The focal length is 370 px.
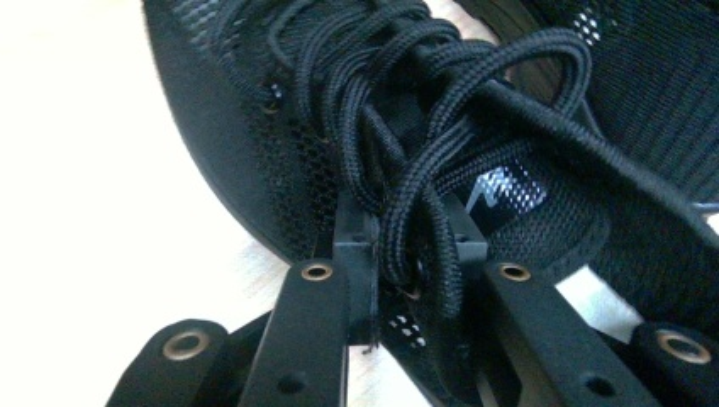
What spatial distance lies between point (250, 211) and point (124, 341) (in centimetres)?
8.8

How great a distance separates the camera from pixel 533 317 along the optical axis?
2.41 inches

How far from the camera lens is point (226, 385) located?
0.199 ft

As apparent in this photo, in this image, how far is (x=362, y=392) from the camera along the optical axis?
0.154m

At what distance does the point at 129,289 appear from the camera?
0.154 m

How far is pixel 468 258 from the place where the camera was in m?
0.078

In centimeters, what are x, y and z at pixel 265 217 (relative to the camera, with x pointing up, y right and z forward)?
(-0.5, -3.0, 11.8)

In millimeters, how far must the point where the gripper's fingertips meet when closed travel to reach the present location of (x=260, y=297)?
76

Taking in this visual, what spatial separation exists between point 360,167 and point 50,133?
0.157 metres

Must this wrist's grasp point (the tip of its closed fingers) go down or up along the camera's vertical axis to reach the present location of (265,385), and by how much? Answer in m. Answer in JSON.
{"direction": "down", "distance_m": 0.017}

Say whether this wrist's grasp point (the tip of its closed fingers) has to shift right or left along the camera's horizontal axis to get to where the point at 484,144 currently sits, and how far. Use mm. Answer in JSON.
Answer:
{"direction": "right", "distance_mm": 20}

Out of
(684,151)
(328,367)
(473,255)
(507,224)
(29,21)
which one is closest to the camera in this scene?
(328,367)

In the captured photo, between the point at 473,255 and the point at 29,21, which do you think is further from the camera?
the point at 29,21

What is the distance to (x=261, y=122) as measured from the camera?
10.9 cm

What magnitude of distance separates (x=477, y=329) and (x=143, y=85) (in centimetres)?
17.6

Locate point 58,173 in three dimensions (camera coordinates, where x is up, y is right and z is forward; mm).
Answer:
(13, -132, 160)

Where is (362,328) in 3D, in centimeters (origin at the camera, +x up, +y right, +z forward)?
(-2.9, 0.1, 8.6)

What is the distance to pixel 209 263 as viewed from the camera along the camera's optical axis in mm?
158

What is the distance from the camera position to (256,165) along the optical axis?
4.47 inches

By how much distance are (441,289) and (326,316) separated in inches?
1.05

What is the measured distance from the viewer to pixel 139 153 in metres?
0.164

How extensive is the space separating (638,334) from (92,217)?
0.621ft

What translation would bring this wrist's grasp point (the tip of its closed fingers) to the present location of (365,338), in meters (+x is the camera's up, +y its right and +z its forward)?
(-0.024, -0.008, -0.027)

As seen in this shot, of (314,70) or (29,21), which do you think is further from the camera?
(29,21)

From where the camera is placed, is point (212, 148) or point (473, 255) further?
point (212, 148)

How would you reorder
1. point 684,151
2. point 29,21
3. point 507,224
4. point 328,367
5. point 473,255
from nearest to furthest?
point 328,367
point 473,255
point 507,224
point 684,151
point 29,21

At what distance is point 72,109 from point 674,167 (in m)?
0.245
